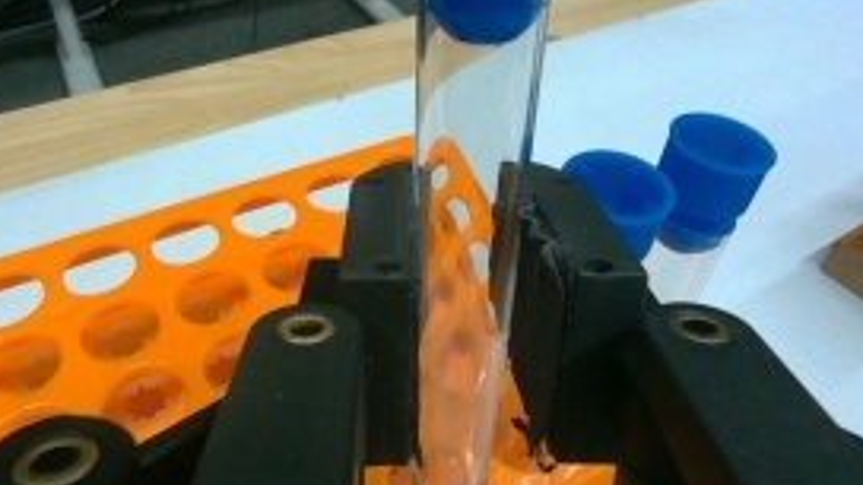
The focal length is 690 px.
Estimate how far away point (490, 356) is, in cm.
8.4
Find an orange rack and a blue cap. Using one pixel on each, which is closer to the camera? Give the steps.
Orange rack: at (90, 324), depth ≈ 16.2 cm
Blue cap: at (715, 160), depth ≈ 10.7 cm
Compare the depths: 10.7 < 16.2
Closer: blue cap
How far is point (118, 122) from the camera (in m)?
0.346
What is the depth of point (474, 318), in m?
0.081
